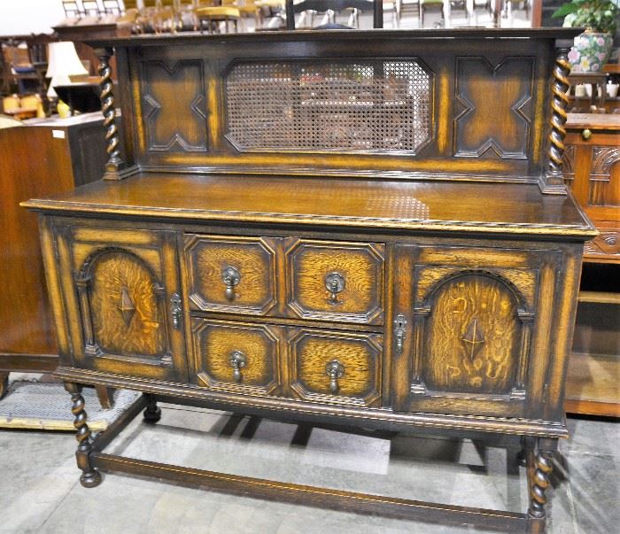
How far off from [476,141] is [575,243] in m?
0.69

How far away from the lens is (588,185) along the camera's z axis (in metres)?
2.64

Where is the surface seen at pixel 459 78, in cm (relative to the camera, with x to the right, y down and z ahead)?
(54, -68, 226)

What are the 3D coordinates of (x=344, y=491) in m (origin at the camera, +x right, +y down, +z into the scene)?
(0.12, 0.80, 2.24)

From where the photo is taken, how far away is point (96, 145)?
2975mm

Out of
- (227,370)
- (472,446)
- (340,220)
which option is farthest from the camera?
(472,446)

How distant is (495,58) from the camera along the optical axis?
7.27ft

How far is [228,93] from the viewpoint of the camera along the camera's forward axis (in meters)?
2.47

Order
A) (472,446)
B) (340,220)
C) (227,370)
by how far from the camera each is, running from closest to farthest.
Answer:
1. (340,220)
2. (227,370)
3. (472,446)

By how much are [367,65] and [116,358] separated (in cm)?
142

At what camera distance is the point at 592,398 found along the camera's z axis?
9.30ft

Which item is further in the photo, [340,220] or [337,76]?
[337,76]

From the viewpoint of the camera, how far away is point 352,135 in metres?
2.41

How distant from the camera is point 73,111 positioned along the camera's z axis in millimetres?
3422

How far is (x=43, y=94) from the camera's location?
29.5 ft

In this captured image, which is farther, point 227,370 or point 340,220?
point 227,370

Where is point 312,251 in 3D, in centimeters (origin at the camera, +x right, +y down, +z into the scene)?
(1, -5, 196)

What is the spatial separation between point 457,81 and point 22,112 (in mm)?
4732

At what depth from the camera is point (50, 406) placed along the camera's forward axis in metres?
2.99

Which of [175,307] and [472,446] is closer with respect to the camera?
[175,307]

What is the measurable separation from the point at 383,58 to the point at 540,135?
63 cm

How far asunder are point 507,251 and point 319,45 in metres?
1.07

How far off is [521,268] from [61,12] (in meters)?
13.9
